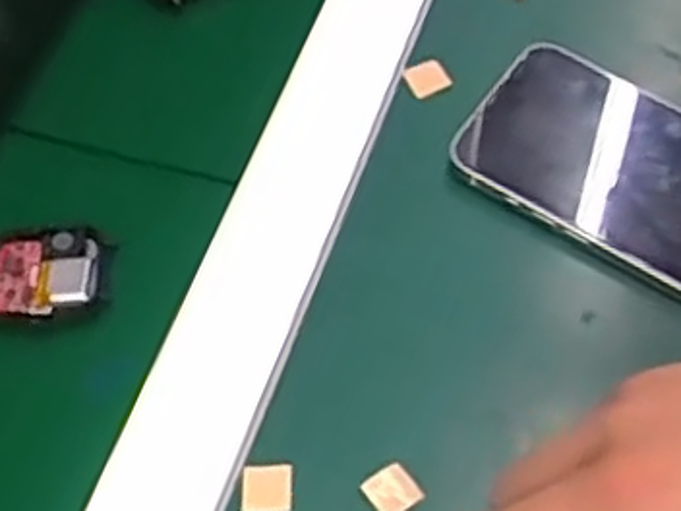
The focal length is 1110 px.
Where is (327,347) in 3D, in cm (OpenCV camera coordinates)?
(-0.5, 3.7, 45.1)

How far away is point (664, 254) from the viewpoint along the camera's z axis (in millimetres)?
392

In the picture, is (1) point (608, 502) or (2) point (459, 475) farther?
(2) point (459, 475)

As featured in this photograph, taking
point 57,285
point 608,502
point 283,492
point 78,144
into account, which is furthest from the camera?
point 78,144

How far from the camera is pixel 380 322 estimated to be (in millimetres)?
446

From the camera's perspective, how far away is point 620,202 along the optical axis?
404mm

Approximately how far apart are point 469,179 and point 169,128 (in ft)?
0.396

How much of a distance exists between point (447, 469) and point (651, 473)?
0.666 ft

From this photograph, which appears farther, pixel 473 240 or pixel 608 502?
pixel 473 240

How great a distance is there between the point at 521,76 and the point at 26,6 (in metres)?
0.659

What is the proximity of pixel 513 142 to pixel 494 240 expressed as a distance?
40 millimetres

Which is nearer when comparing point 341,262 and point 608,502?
point 608,502

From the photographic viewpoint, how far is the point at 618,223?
15.76 inches

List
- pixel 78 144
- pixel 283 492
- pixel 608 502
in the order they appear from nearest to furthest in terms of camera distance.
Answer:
pixel 608 502 → pixel 283 492 → pixel 78 144

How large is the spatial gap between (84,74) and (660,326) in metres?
0.251

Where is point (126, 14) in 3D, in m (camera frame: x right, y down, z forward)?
(-0.089, -0.101, 0.478)

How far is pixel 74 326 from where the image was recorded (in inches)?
15.69

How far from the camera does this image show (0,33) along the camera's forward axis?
3.288 ft

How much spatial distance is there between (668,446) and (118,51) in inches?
11.48

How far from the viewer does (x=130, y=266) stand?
0.408 m

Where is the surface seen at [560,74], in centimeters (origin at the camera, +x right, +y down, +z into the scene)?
(8.6, -7.1, 43.2)

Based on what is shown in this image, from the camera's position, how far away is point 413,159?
0.430 m

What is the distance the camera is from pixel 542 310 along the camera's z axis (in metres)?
0.434
